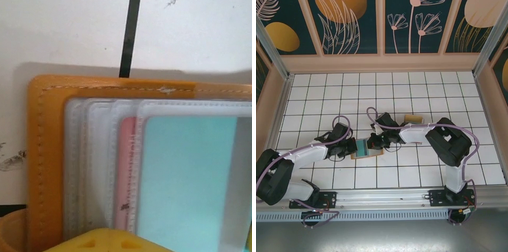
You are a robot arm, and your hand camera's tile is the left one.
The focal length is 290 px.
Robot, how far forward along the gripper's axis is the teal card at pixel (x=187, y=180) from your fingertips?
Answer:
15 millimeters
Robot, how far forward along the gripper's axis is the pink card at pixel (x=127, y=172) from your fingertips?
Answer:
8 millimeters
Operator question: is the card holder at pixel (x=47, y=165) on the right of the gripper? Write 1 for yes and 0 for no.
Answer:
0
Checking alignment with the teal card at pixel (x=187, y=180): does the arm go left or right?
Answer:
right
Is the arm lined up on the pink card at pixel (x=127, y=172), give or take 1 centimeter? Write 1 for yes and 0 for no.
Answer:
0
